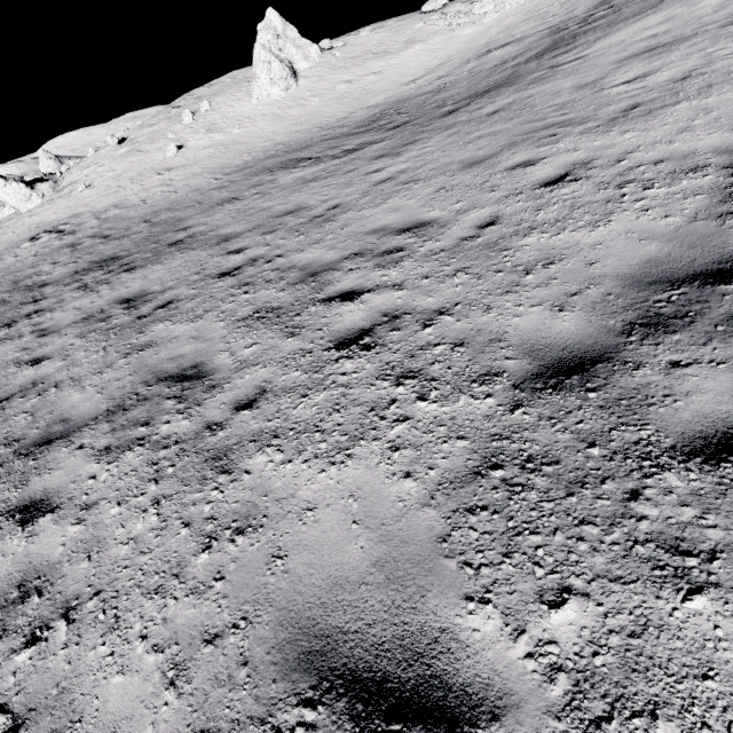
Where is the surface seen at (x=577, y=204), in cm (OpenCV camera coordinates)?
(280, -215, 486)

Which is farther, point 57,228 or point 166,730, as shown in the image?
point 57,228

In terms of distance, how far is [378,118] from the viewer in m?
14.6

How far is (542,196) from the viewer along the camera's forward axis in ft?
17.5

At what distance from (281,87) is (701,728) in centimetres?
2667

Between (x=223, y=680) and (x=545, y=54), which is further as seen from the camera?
(x=545, y=54)

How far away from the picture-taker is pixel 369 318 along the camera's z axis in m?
4.44

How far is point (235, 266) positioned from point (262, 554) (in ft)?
19.8

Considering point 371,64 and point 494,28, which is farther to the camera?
point 371,64

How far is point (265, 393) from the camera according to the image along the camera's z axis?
13.1 ft

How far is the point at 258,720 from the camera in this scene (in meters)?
1.94

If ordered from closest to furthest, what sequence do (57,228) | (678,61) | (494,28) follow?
(678,61) → (57,228) → (494,28)

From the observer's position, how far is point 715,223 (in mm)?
3688

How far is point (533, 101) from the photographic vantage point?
920cm

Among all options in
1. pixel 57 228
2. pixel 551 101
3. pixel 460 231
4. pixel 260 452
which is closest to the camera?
pixel 260 452

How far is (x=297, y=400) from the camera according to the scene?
3.74 metres

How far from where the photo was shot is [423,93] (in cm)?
1548

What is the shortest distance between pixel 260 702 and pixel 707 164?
6.91 meters

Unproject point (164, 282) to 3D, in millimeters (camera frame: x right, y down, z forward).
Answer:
(-4285, -1785, 7770)

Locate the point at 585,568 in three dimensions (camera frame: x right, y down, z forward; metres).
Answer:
(1.16, 1.07, 1.94)

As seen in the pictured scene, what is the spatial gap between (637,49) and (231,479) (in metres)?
13.1

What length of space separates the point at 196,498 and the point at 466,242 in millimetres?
4524

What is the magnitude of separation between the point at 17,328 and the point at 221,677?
31.2ft
